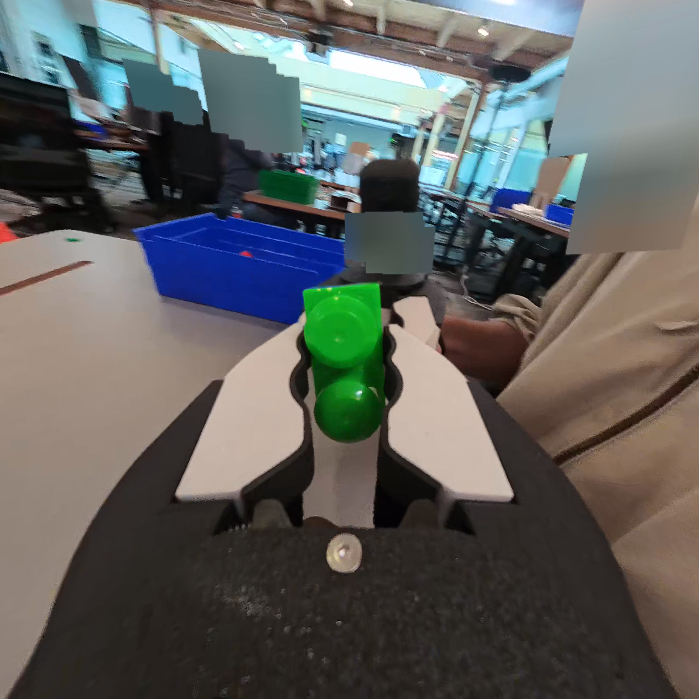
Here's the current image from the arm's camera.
(1) How much more distant than the spot at pixel column 337, row 391 is the spot at pixel column 324, row 505? Use m. No need to be exact. Reply in plain English.
Solution: Looks like 0.14 m.
(2) Please report the distance between the lens and the spot at pixel column 138, row 132. Use m. No need to be exact. Reply in plain English.
Solution: It's roughly 3.21 m from the lens.
(3) Which of the spot at pixel column 654, row 367 and the spot at pixel column 453, row 20 is at the greater distance from the camera? Reply in plain English.
Solution: My answer is the spot at pixel column 453, row 20.
(4) From where the camera sits, does the spot at pixel column 467, row 357 lie nearer than the spot at pixel column 549, row 81?
Solution: Yes
